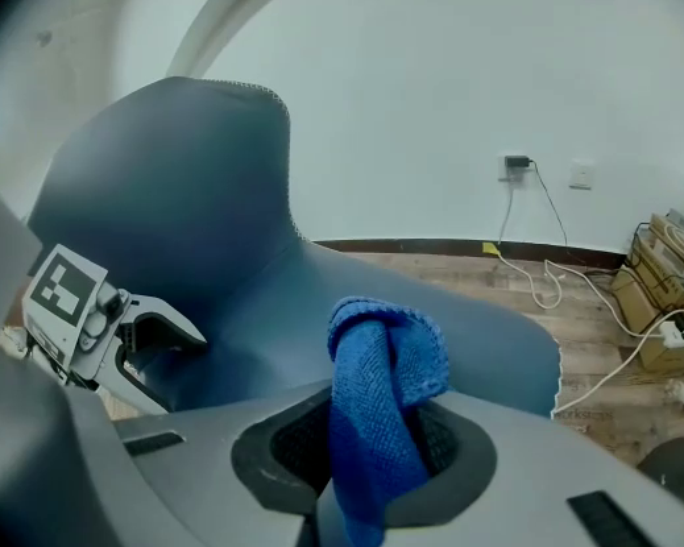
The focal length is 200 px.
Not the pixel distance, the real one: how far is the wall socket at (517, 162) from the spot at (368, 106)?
Around 562 mm.
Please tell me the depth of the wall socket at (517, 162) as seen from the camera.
Around 453 mm.
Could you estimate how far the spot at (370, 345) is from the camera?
Around 80 mm.
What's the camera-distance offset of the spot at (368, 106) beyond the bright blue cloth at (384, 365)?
Around 541 mm.
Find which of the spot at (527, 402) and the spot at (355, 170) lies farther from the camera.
The spot at (355, 170).
